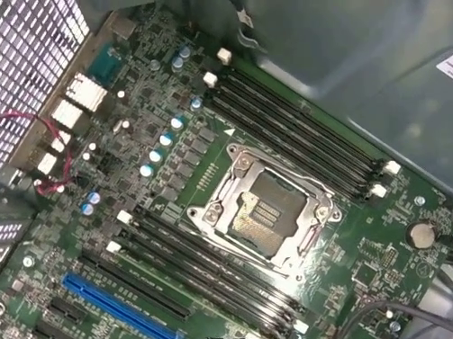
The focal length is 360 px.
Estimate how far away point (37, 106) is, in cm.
22.0
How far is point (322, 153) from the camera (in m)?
0.276
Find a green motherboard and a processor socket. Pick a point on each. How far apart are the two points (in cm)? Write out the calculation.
Green motherboard: pixel (140, 248), depth: about 26.4 cm
Processor socket: pixel (266, 214), depth: about 27.2 cm
Offset in the image plane: about 9.8 cm
Depth offset = 27.2 - 26.4 = 0.8 cm
Straight-line distance = sqrt(offset in the image plane^2 + depth offset^2) = sqrt(9.8^2 + 0.8^2) = 9.8 cm
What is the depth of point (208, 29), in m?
0.262
